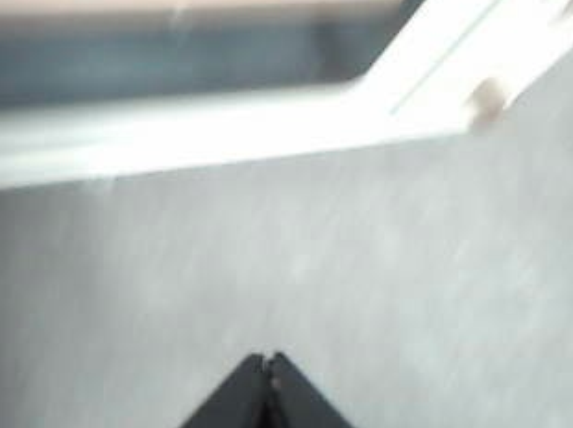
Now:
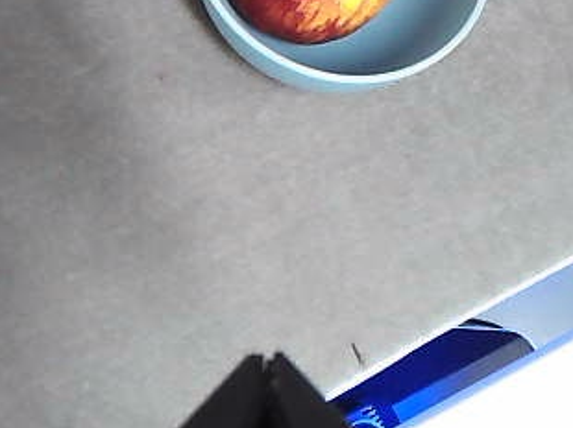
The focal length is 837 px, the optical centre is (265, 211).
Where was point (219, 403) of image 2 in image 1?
on the gripper
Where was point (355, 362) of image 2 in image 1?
out of view
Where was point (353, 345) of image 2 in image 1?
out of view
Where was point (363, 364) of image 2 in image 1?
out of view
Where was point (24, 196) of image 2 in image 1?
out of view
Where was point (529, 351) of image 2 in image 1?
out of view
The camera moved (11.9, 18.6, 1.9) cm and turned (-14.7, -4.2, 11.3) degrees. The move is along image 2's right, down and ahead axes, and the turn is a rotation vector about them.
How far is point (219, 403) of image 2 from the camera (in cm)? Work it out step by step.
Same point in image 1: it moves with the camera, so can't triangulate
Depth ≈ 11.1 cm
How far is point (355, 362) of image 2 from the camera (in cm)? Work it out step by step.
Same point in image 1: out of view, so can't triangulate
Depth ≈ 33.4 cm
